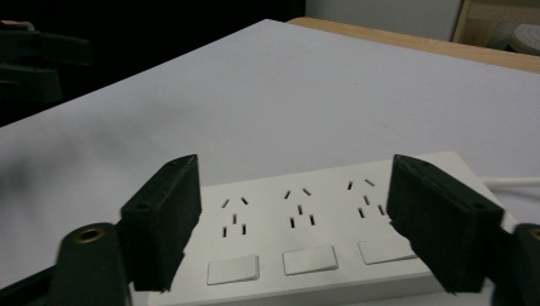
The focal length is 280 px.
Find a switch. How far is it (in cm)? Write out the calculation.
Position in the image: (233, 270)
Edge pixels: (208, 273), (257, 267)
Size in the image = √((257 - 208)² + (273 - 267)²) = 49 px
True size ≈ 2.8 cm
Distance from the camera = focal length · true size / size in the image = 280 · 2.8 / 49 = 16.0 cm
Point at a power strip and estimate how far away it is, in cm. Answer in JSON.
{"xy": [297, 244], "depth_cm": 16.4}
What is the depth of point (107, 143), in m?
0.315
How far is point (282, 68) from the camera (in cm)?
40.1
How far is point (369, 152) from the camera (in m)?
0.248
